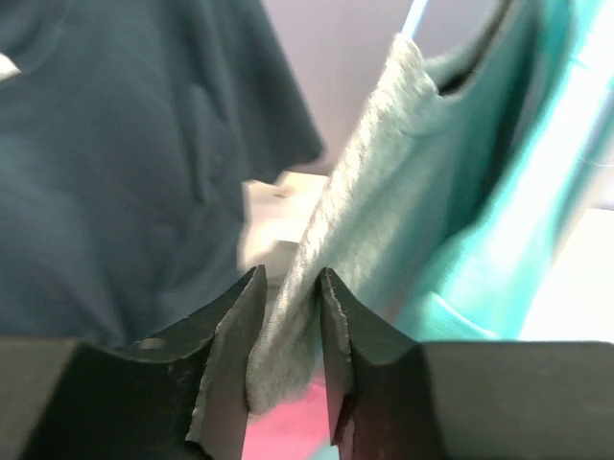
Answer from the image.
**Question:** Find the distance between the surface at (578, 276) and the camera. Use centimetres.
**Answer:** Approximately 48.5 centimetres.

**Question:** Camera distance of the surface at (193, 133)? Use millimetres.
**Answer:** Approximately 355 millimetres.

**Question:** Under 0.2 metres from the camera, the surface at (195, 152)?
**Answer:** No.

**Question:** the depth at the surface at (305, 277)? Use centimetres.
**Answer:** Approximately 12.9 centimetres.

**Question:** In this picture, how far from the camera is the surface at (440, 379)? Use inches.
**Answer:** Approximately 1.3 inches.

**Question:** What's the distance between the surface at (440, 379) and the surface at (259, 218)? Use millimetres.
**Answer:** Approximately 587 millimetres.

